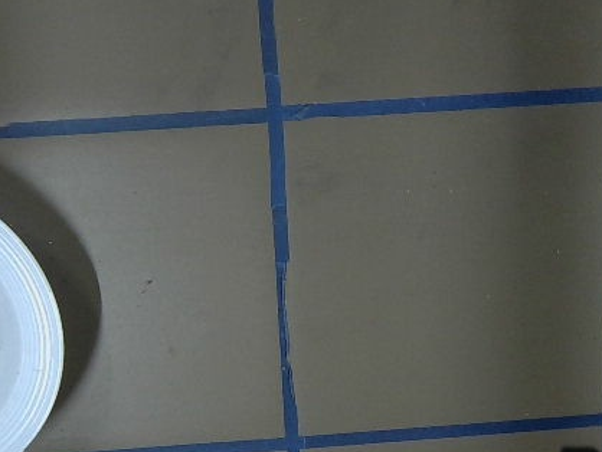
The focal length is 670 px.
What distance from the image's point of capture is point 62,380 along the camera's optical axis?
18.66 inches

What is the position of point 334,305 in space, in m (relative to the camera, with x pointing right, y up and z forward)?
(0.024, -0.056, 0.471)

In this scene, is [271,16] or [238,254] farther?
[238,254]

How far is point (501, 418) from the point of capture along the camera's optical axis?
0.492 metres

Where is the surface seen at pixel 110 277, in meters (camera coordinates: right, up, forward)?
(-0.131, -0.035, 0.460)

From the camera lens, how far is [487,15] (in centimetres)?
43.6

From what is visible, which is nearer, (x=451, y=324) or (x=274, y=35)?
(x=274, y=35)

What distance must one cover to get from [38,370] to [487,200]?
0.323m

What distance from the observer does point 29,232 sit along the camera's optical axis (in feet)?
1.484

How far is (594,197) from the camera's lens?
0.462m

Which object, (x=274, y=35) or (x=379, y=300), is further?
(x=379, y=300)

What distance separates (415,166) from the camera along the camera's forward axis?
1.488 feet

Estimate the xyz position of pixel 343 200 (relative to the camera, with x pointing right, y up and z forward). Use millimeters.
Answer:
(29, 17, 456)

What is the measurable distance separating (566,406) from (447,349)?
0.337 ft

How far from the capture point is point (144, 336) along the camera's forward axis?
1.541 feet

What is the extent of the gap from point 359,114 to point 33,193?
224 millimetres

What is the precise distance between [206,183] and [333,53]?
0.121m

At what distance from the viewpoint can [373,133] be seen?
1.470 ft

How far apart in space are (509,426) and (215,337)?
22.7 cm

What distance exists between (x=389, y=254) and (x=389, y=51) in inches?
5.43

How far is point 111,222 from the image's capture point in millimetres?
453
